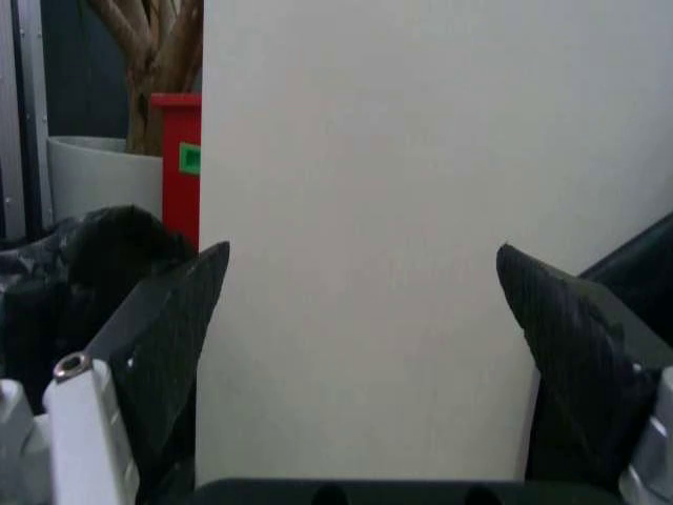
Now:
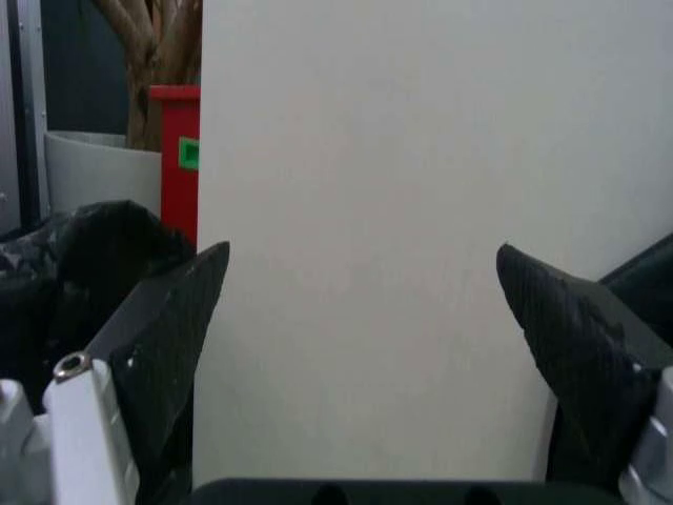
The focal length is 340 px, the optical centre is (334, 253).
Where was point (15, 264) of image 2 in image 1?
[29, 268]
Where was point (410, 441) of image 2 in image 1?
[402, 430]
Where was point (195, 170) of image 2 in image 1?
[196, 175]
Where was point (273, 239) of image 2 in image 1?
[272, 241]
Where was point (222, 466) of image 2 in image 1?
[224, 458]
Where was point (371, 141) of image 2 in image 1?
[364, 148]
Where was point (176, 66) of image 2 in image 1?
[175, 72]
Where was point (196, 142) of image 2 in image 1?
[196, 148]
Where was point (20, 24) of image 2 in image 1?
[21, 31]
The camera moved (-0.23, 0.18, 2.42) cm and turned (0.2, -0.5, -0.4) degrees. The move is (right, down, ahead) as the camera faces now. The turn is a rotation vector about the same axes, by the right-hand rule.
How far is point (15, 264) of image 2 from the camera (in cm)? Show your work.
In image 1: (29, 268)
Lens distortion: small
Without the rotation = (29, 268) rotated by (-0.2, 0.5, 0.4) degrees = (34, 267)
Disparity in x = 34 - 15 = 19 px
Pixels from centre = 34 - 334 = -300 px
Depth = (focal length * move right - pixels from centre * move ahead) / disparity = (340 * (-0.23) - (-300) * 2.42) / 19 = (-78.2 - (-726)) / 19 = 647.8 / 19 = 34.1 cm
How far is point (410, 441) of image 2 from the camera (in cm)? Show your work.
In image 1: (402, 430)
Lens distortion: small, but non-square pixels can throw off triangulation
Estimated depth ~ 42.5 cm
